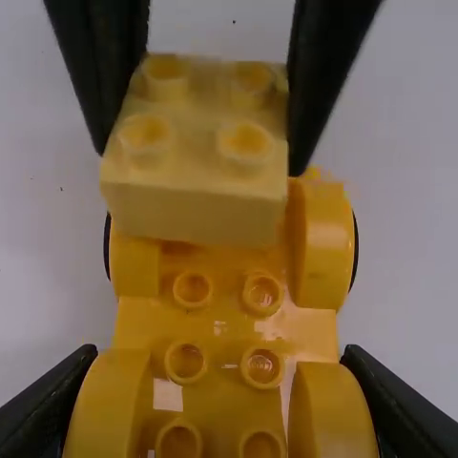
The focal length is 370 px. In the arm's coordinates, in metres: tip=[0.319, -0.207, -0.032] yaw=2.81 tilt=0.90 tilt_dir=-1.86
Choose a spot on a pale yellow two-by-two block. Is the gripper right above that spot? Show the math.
Pale yellow two-by-two block: at (197, 153)
Spot straight below the gripper: (216, 367)
Error right in the picture ≈ 0.000 m
Error up in the picture ≈ 0.032 m
Picture right, in the arm's axes = (cos(yaw), sin(yaw)) = (cos(2.81), sin(2.81)) = (-0.946, 0.326)
Picture up, in the arm's axes = (-sin(yaw), cos(yaw)) = (-0.326, -0.946)
Move = error right * picture right + error up * picture up = 0.000 * (-0.946, 0.326) + 0.032 * (-0.326, -0.946) = (-0.010, -0.030) m
Target = tip + move = (0.319, -0.207) + (-0.010, -0.030) = (0.309, -0.237) m
Distance to move = sqrt((-0.010)^2 + (-0.030)^2) = 0.032 m
Lined up (within 0.02 m)? 0.032 >= 0.02, so no
